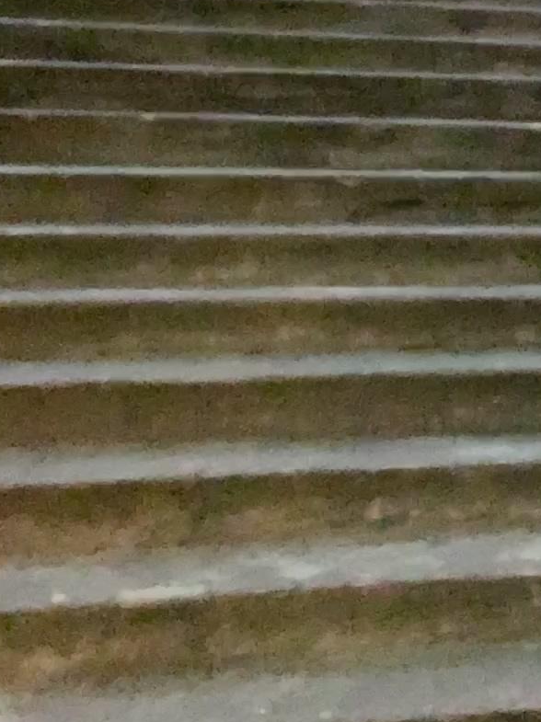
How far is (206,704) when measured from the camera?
8.86 ft

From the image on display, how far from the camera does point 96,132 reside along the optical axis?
4516 millimetres

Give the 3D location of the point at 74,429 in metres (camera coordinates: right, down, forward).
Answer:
(-0.43, 0.15, 3.34)

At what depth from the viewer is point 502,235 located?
421 cm

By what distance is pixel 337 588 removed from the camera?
299 centimetres

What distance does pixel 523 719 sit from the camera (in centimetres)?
278

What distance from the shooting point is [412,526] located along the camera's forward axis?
3.16 metres

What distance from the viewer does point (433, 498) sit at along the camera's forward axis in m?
3.26

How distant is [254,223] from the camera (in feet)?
13.7

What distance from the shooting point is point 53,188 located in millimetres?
4244
